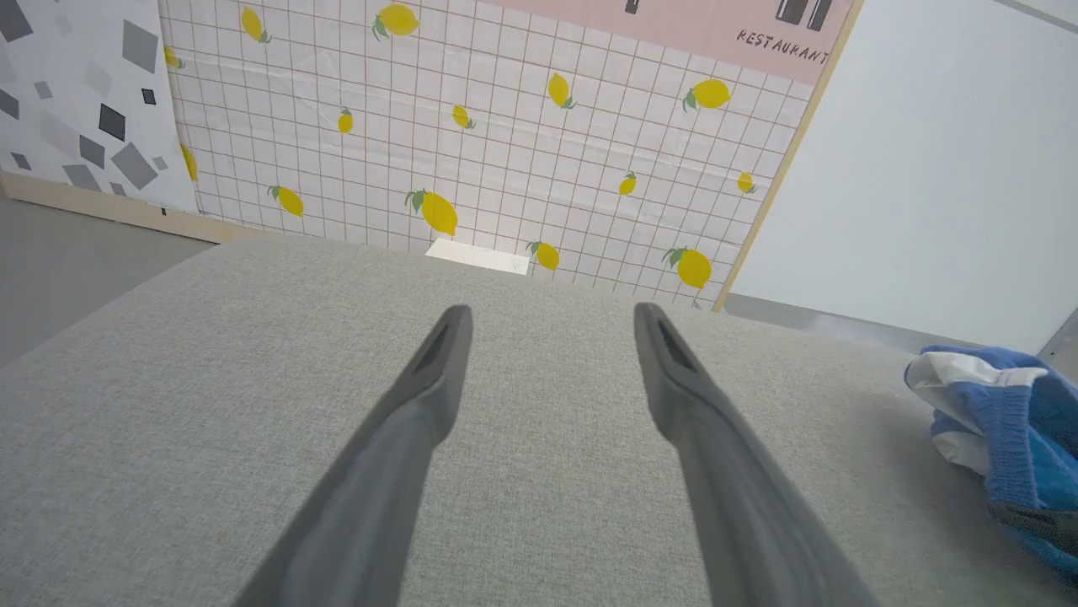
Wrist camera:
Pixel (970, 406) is 6.5 cm above the table.
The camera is 20.3 cm above the table.
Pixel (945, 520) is 0.0 cm above the table.
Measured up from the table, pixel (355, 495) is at 14.2 cm.
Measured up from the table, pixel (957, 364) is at 7.7 cm.
